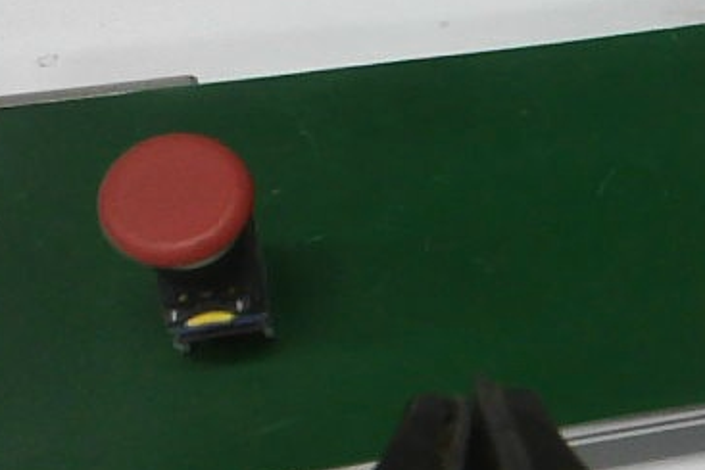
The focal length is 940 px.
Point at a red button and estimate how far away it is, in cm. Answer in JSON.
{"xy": [177, 196], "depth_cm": 25.1}
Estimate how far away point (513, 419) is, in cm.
10.8
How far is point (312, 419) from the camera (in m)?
0.292
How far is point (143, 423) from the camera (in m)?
0.289
